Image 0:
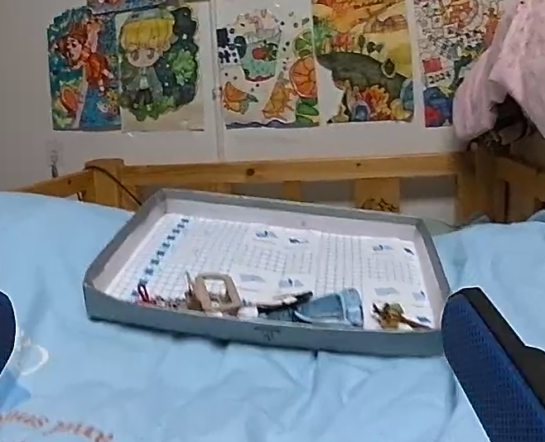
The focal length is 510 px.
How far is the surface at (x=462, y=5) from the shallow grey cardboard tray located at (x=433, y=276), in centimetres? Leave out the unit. 95
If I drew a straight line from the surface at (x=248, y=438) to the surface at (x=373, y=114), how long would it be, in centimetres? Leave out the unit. 110
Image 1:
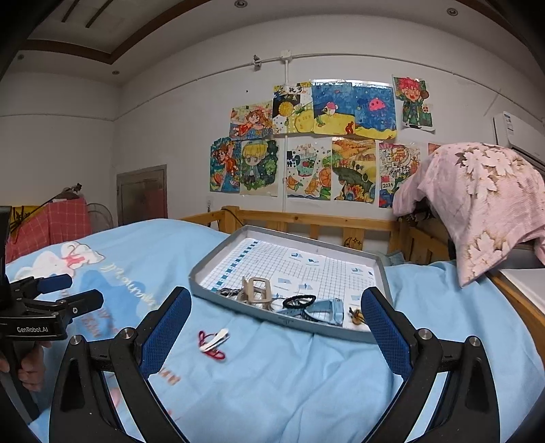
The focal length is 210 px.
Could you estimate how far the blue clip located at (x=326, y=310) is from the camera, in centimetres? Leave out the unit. 31
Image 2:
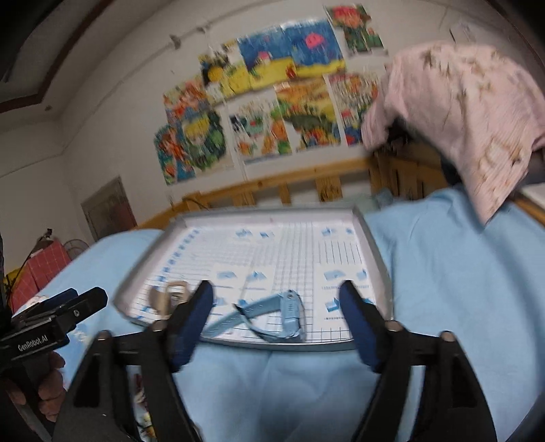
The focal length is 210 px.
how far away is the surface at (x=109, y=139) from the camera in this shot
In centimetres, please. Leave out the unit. 114
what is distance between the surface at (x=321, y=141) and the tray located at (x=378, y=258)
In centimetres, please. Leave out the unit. 85
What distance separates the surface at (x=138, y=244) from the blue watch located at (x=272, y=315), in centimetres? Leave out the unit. 31
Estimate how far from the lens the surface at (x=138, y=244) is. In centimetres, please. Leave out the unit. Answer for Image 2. 36
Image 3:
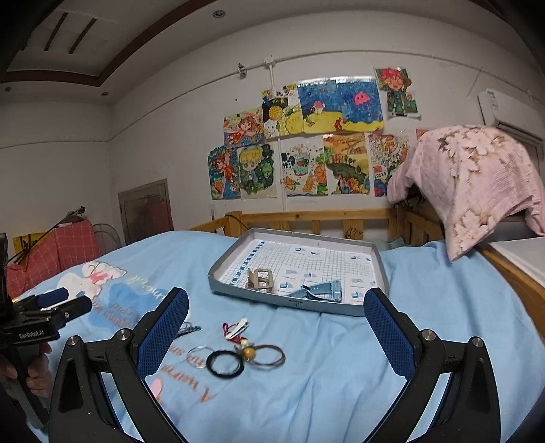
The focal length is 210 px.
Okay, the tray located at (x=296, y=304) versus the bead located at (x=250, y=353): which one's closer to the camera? bead
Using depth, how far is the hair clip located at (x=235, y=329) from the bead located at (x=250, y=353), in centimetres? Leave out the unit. 6
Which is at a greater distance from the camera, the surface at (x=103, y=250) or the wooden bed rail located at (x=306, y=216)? surface at (x=103, y=250)
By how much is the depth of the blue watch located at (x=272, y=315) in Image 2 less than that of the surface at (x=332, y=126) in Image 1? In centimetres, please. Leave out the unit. 83
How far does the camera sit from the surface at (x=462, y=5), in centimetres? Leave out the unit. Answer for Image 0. 118
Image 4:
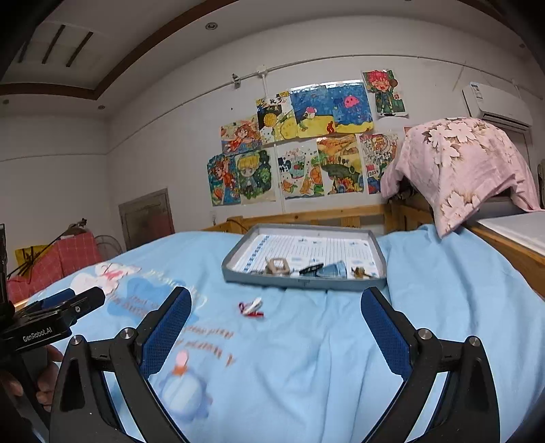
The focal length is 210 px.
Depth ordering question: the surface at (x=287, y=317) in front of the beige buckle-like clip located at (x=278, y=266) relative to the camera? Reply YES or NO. YES
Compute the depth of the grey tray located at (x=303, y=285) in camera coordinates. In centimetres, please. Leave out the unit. 39
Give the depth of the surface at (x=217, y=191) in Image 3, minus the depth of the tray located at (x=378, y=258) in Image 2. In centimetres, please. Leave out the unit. 120
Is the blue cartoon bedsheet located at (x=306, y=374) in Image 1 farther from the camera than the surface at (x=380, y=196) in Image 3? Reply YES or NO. NO
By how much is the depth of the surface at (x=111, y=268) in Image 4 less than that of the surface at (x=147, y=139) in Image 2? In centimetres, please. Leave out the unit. 63
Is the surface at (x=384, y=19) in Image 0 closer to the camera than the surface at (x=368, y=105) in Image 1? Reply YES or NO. NO
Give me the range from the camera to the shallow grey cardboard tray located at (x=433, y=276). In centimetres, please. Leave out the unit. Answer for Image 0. 53
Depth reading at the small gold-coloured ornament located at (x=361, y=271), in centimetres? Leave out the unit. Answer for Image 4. 39
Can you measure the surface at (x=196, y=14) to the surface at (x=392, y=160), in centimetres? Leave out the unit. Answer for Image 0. 65
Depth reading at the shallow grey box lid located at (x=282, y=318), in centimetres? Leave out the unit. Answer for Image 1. 28
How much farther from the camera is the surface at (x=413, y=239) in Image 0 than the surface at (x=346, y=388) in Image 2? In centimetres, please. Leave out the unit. 51
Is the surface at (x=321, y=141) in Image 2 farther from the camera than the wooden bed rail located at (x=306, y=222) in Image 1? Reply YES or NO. NO
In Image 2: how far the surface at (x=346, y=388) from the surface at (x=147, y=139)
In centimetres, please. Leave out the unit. 149
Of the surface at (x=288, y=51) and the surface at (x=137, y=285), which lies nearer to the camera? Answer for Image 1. surface at (x=137, y=285)
